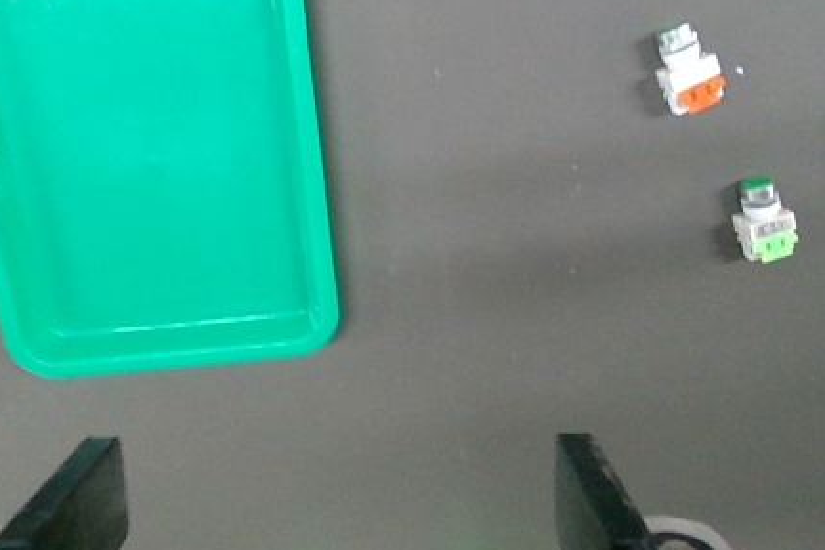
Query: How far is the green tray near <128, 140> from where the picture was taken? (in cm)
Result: around 56.3 cm
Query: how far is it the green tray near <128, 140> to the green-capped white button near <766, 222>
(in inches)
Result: around 19.6 in
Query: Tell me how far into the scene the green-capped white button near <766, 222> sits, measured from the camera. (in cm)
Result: around 57.6 cm
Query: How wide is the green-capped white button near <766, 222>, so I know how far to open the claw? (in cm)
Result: around 4.4 cm
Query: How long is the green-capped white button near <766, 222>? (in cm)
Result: around 6.6 cm
